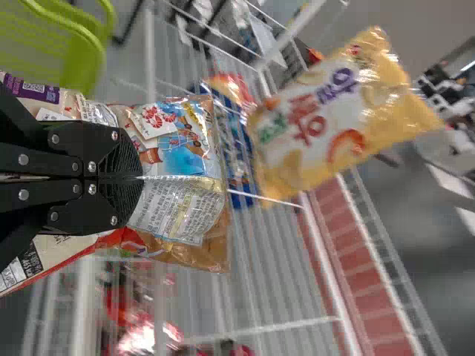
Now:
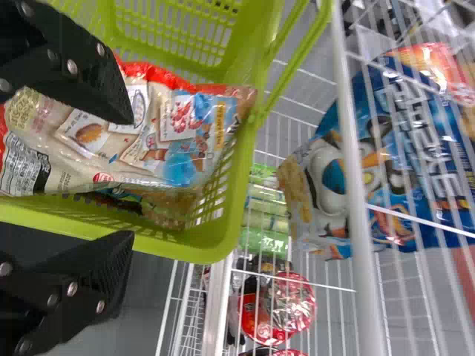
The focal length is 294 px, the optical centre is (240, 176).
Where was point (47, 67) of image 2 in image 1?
on the gripper
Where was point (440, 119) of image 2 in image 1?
[233, 125]
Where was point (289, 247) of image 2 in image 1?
hidden
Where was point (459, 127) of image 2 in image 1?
[244, 130]
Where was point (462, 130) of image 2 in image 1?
[245, 132]
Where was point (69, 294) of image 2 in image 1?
on the gripper
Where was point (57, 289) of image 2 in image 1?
on the gripper
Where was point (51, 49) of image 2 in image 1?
on the gripper
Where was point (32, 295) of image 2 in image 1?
on the gripper
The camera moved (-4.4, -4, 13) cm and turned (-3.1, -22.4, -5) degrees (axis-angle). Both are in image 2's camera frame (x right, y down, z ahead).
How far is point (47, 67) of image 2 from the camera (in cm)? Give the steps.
Match in image 1: it moves with the camera, so can't triangulate
Depth ≈ 9.2 cm
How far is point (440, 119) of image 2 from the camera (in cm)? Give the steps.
Match in image 1: (233, 125)
Lens distortion: small
Corrected for the turn = (233, 125) rotated by (3.1, 22.4, 5) degrees = (359, 109)
Disparity in x = 359 − 440 = -81 px
Pixels from centre = 359 − 240 = 119 px
Depth = (focal length × move right − pixels from centre × move ahead) ÷ disparity = (294 × (-4.4) − 119 × 13) ÷ (-81) = (-1293.6 − 1547) ÷ (-81) = -2840.6 ÷ (-81) = 35.1 cm
